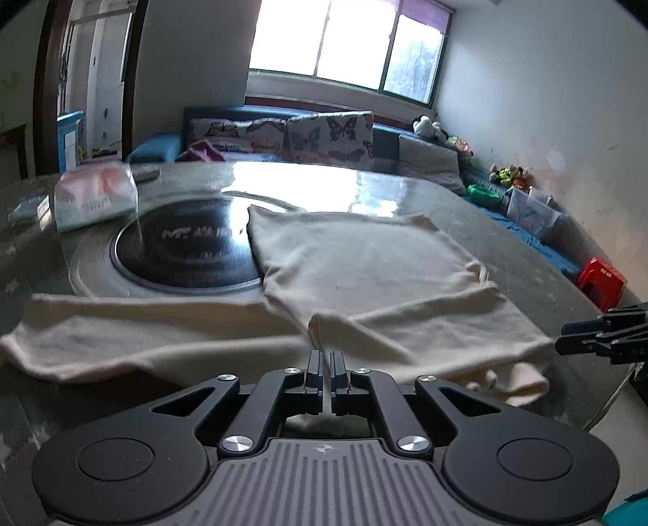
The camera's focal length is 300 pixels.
Of pixel (438, 105) and pixel (171, 407), the more remote from the camera is pixel (438, 105).
Measured point to point, pixel (171, 407) and pixel (184, 312) are 16.7 cm apart.
From the viewpoint, pixel (382, 105) is farther than pixel (263, 285) by approximately 234.1 cm.
